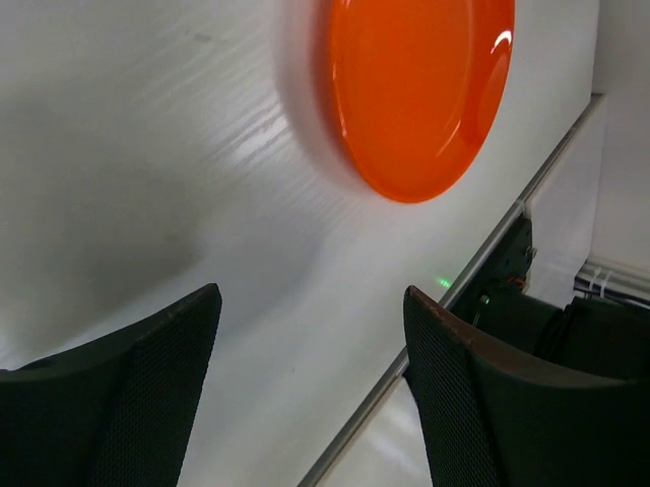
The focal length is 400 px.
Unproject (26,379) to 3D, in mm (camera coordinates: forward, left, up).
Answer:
(61, 46, -21)

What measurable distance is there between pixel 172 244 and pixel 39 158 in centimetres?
5.0

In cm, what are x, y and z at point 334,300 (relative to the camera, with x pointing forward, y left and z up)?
(22.8, -0.5, -3.1)

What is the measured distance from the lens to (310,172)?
187 mm

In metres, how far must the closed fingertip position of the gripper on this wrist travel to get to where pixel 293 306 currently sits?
0.059

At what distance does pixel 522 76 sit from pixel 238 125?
0.820ft

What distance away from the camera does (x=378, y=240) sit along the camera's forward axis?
23.9cm

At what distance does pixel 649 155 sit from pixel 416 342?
495mm

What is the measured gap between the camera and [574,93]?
38.6 centimetres

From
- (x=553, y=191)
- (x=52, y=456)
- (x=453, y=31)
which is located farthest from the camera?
(x=553, y=191)

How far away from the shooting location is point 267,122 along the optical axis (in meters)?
0.163

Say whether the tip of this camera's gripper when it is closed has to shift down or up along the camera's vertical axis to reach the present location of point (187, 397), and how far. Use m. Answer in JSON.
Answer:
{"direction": "down", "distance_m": 0.028}

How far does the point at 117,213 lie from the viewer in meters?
0.134

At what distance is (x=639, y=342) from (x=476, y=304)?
0.115 metres

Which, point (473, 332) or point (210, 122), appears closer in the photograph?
point (473, 332)

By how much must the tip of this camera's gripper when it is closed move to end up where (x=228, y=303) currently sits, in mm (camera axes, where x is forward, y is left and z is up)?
(28, 37, -9)

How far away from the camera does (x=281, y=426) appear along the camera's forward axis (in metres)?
0.228

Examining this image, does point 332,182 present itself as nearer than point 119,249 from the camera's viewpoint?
No

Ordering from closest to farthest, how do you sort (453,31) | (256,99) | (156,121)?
(156,121) → (256,99) → (453,31)

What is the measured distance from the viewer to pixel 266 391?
21.1cm

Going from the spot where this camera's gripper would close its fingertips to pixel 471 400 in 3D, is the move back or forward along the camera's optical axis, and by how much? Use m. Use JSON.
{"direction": "back", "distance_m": 0.069}

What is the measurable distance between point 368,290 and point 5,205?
0.600 feet

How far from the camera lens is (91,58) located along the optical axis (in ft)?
0.382

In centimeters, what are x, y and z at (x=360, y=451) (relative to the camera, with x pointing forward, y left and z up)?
(29.1, -2.6, -15.0)

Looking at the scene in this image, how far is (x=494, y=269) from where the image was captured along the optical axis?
35.2 cm

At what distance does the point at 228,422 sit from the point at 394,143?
167mm

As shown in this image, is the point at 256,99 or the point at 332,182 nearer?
the point at 256,99
